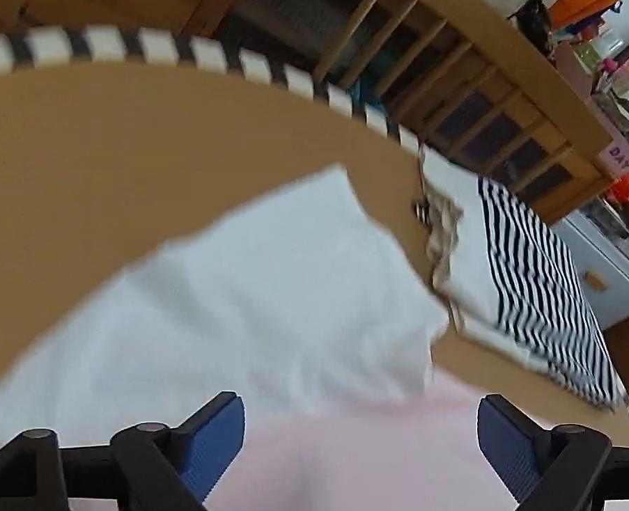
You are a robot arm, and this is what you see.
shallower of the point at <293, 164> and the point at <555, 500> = point at <555, 500>
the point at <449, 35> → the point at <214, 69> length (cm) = 47
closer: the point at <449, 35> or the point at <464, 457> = point at <464, 457>
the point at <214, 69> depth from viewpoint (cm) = 38
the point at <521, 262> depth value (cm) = 49
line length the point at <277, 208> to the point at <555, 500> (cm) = 28
